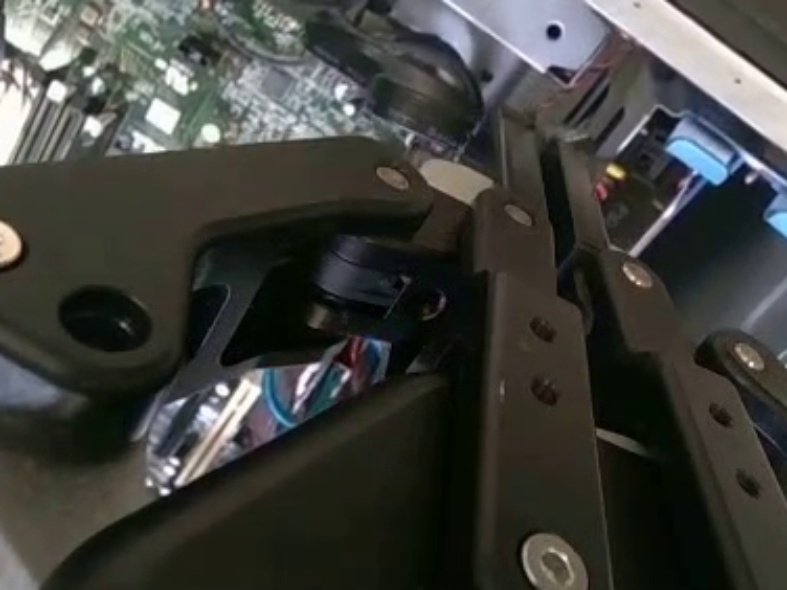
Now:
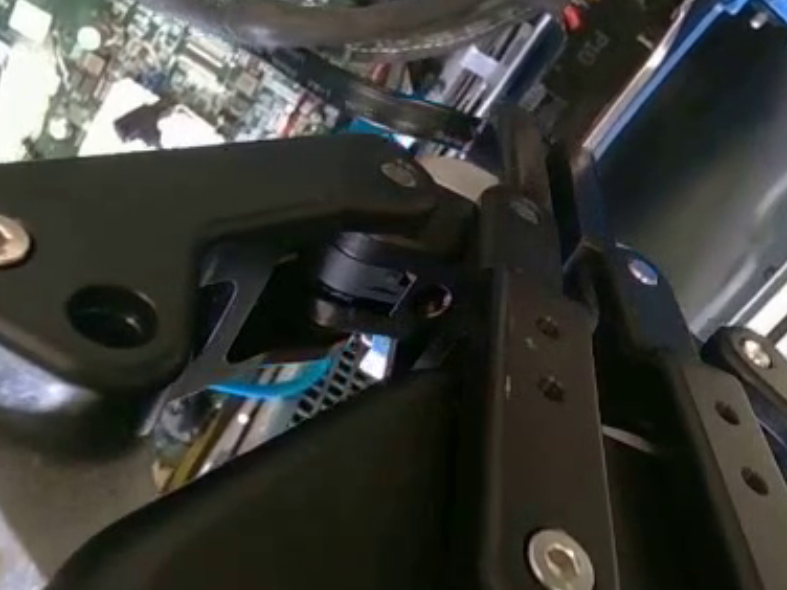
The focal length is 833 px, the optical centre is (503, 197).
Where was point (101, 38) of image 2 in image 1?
[220, 132]
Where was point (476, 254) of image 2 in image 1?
on the gripper
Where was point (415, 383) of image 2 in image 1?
on the gripper
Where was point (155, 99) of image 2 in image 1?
hidden
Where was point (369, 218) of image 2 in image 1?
on the gripper
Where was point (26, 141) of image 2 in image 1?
hidden
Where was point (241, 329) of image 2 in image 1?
on the gripper
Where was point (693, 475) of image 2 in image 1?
on the gripper
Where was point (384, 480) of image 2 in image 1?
on the gripper
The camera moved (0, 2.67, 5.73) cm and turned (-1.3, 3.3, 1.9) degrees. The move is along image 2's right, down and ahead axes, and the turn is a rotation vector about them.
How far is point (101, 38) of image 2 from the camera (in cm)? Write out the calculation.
In image 1: (220, 132)
Lens distortion: small
Corrected for the turn = (220, 132) rotated by (1.3, -3.3, -1.9) degrees = (162, 122)
Parallax in y = 122 - 38 = 84 px
Pixels from centre = 122 - 197 = -75 px
Depth = (focal length × move down - pixels from centre × move ahead) / parallax = (833 × 2.67 - (-75) × 5.73) / 84 = (2224.11 - (-429.75)) / 84 = 2653.86 / 84 = 31.6 cm
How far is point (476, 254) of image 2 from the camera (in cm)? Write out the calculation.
In image 1: it moves with the camera, so can't triangulate
Estimated depth ≈ 11.0 cm
